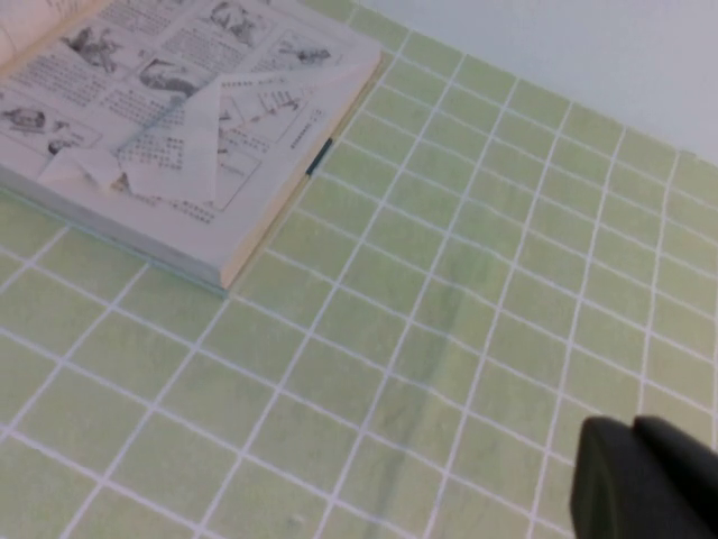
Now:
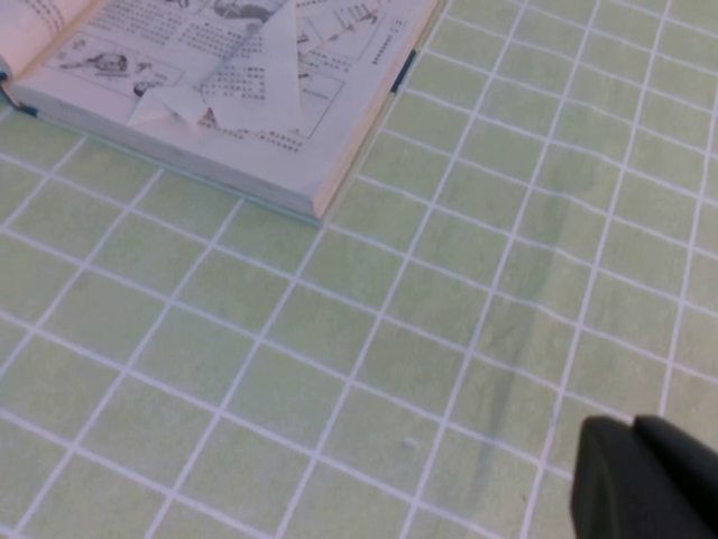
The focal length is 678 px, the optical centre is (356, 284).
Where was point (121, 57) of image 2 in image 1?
[39, 114]
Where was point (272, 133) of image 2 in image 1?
[185, 202]
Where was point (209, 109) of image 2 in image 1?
[123, 173]
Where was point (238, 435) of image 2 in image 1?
[119, 506]
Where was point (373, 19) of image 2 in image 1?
[294, 106]
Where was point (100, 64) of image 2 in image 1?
[16, 118]
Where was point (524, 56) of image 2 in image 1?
[431, 155]
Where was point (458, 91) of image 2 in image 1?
[369, 180]
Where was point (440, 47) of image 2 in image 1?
[355, 138]
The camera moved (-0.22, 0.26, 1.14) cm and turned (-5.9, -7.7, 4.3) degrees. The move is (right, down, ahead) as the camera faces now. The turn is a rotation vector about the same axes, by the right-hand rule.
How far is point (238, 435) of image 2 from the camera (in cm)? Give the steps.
Same point in image 1: (119, 506)
Lens distortion: small
With the camera's turn undone = (119, 506) rotated by (5.9, 7.7, -4.3) degrees = (236, 437)
Disparity in x = 236 - 238 = -2 px, too small to triangulate
Depth ≈ 30.7 cm
